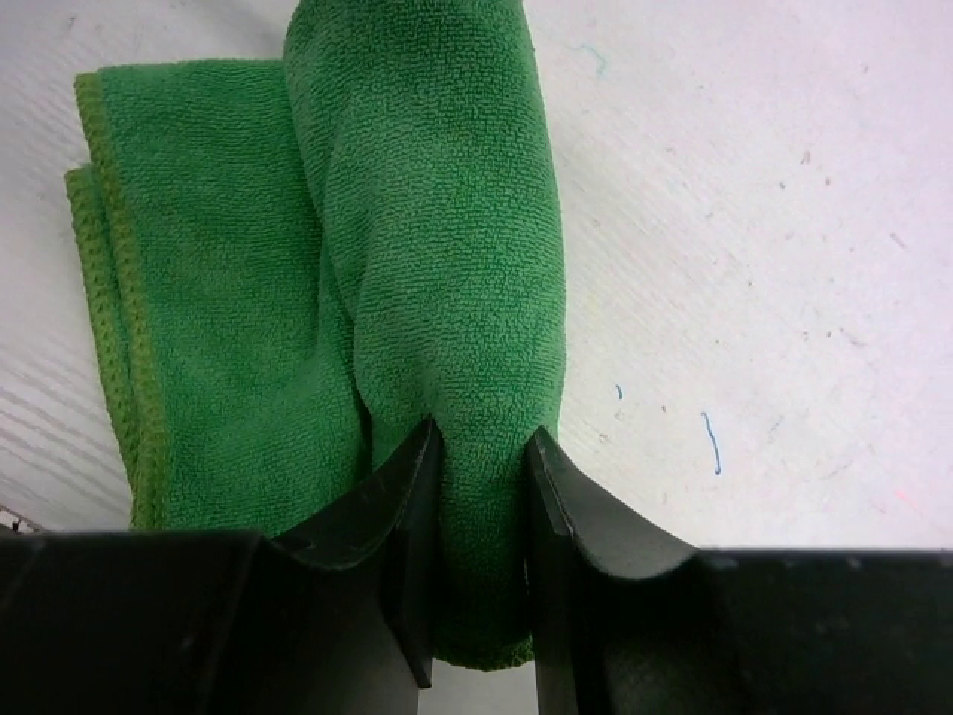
<question>The gripper needs to line up with the green towel at (x=392, y=148); what side-to-side move does that take? Give it in m. Tell me briefly.</question>
<answer>Around 0.02 metres to the left.</answer>
<question>Along the gripper's pointing direction, would the green towel at (x=392, y=148) lie beyond a 0.07 metres advance? True or false?</question>
<answer>False</answer>
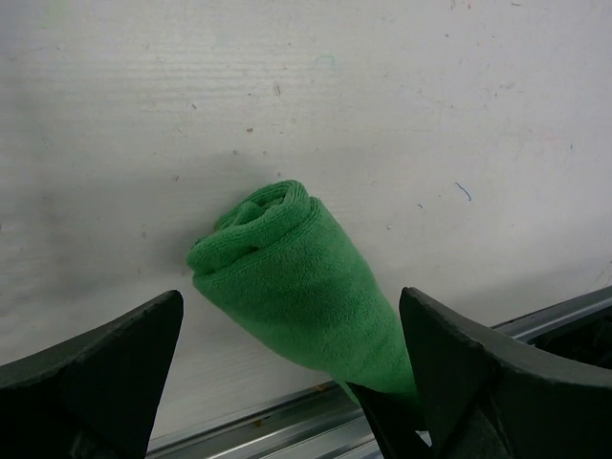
<question>Along the gripper's pointing direction, would the green towel at (x=279, y=265) lie beyond a 0.04 metres advance? True or false?</question>
<answer>False</answer>
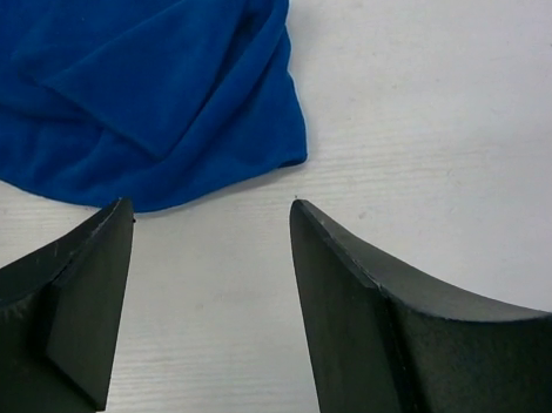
<question>Along the gripper's pointing direction, would the blue towel at (x=139, y=85) lie beyond a 0.34 metres advance? True or false?</question>
<answer>False</answer>
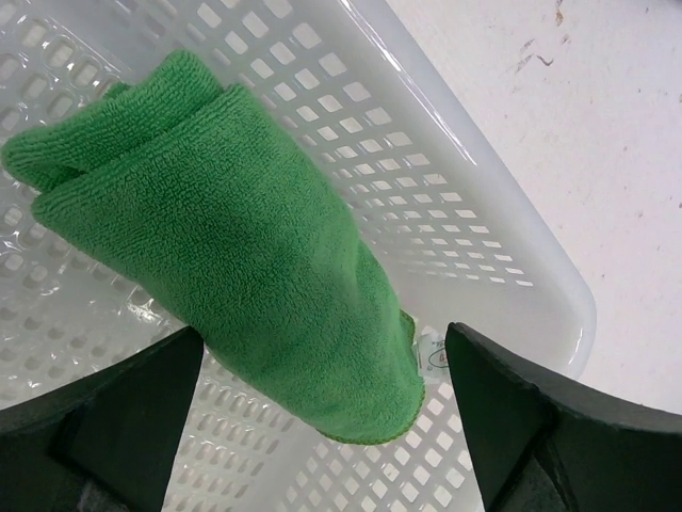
<question>Along the gripper's pointing direction, would the white perforated basket at (x=465, y=248) lie beyond a 0.1 metres advance? True or false?</question>
<answer>False</answer>
